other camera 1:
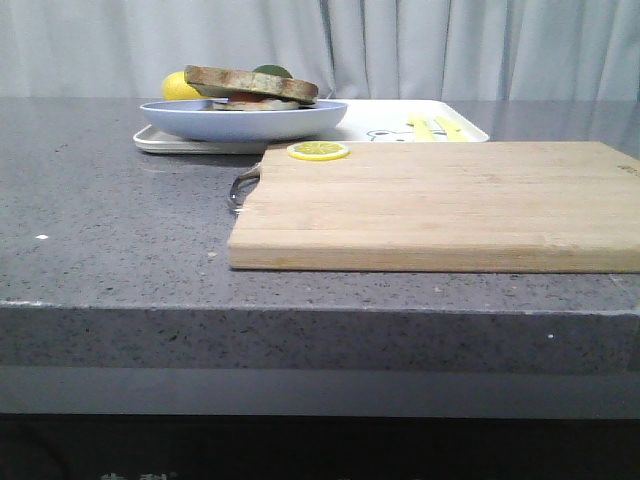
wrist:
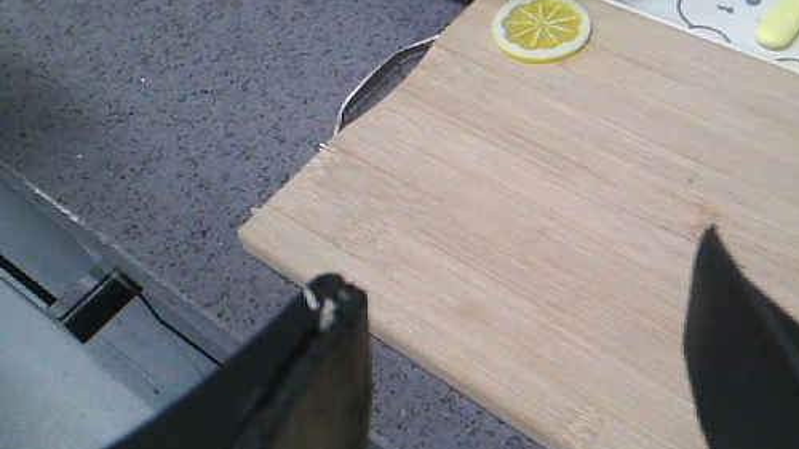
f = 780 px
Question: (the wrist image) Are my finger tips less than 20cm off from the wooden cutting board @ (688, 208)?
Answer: No

